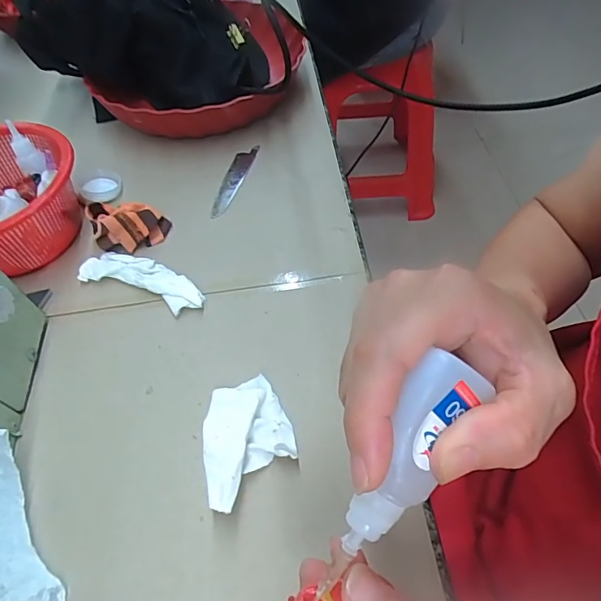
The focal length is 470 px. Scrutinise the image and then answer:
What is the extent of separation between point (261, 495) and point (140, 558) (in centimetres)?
7.9

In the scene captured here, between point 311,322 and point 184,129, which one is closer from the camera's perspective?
point 311,322

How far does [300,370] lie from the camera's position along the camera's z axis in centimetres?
34.0

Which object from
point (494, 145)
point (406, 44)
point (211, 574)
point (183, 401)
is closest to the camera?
point (211, 574)

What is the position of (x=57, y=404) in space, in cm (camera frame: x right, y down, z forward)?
(-17.6, 7.5, 33.9)

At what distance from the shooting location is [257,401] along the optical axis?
0.316 meters

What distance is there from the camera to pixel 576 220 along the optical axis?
1.050 ft

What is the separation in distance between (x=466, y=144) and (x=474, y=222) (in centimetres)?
27.1

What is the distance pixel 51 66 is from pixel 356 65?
0.795 m

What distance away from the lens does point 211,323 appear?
0.373m

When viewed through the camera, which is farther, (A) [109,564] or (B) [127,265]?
(B) [127,265]

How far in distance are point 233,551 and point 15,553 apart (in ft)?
0.426

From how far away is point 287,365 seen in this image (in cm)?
34.5

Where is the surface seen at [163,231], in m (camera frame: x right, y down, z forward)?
(-0.126, -0.064, 0.430)

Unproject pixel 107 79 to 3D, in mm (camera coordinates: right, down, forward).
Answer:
(-215, -246, 521)

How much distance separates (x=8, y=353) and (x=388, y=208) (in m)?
1.162

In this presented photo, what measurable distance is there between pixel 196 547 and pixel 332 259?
24.0 cm

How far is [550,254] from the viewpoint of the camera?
1.001ft

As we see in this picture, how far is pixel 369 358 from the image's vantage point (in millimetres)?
152

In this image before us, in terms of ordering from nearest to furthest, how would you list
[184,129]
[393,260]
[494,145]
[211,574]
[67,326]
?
1. [211,574]
2. [67,326]
3. [184,129]
4. [494,145]
5. [393,260]

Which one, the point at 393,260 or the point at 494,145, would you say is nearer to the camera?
the point at 494,145

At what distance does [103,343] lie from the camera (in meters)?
0.371

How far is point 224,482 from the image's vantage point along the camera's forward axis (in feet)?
0.910
